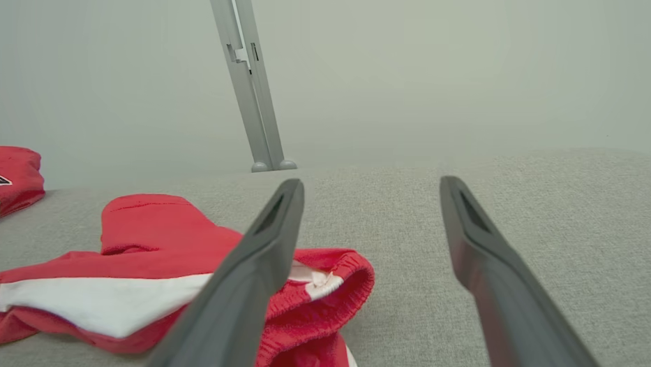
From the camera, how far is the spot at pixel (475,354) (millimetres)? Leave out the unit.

215

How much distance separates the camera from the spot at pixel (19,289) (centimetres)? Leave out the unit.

27.8

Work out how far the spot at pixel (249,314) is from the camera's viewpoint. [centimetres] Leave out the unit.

7.4

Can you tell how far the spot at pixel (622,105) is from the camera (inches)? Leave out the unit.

25.5

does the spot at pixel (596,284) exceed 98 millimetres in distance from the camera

Yes

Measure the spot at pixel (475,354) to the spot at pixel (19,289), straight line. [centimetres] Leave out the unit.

33.1

